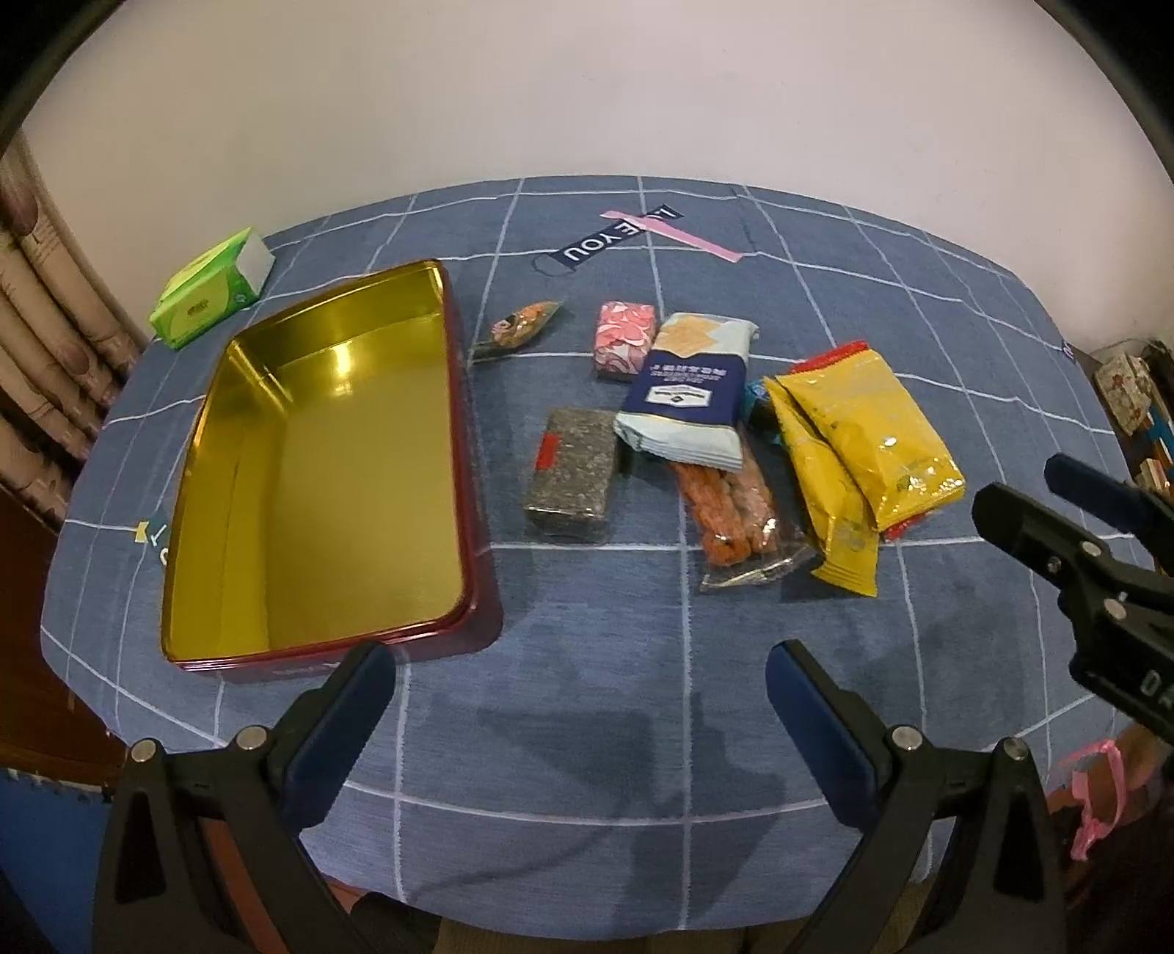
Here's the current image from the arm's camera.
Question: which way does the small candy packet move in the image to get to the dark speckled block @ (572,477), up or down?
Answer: down

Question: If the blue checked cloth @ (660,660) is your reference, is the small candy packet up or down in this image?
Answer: up

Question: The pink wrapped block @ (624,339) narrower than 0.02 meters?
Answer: Nope

